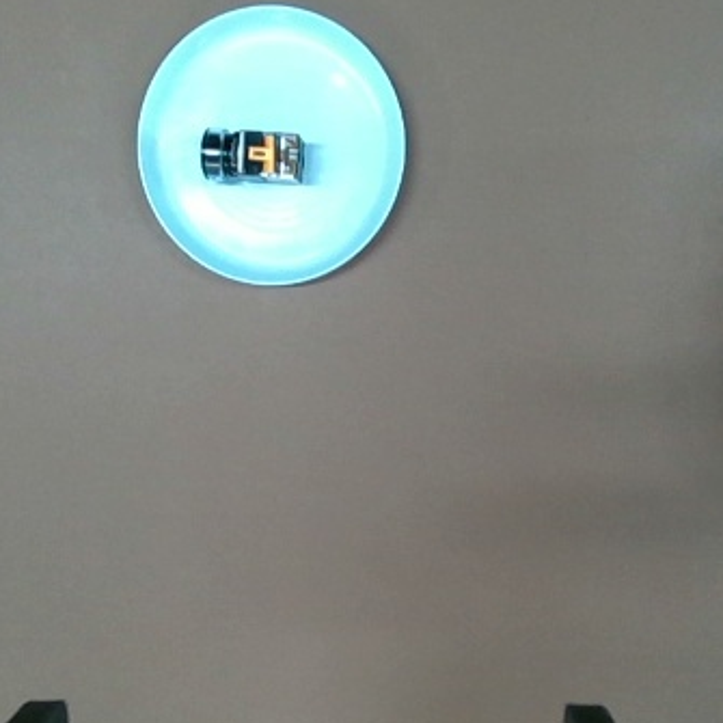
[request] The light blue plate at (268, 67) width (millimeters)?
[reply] 184mm
